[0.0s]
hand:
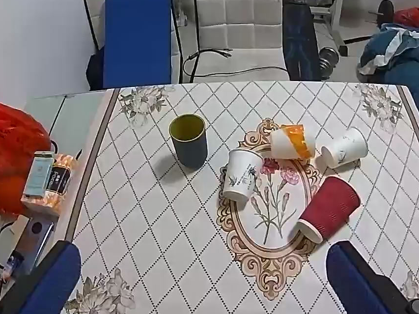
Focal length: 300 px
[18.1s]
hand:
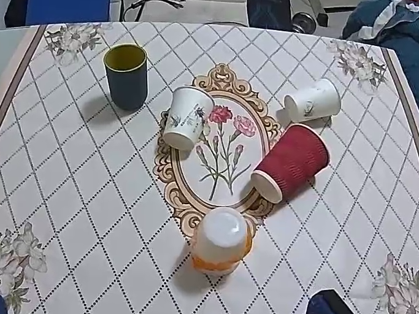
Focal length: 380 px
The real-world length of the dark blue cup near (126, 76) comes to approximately 5 in.
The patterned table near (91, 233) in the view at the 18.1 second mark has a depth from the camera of 21 in.
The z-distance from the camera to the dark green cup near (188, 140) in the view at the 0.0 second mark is 22 in.
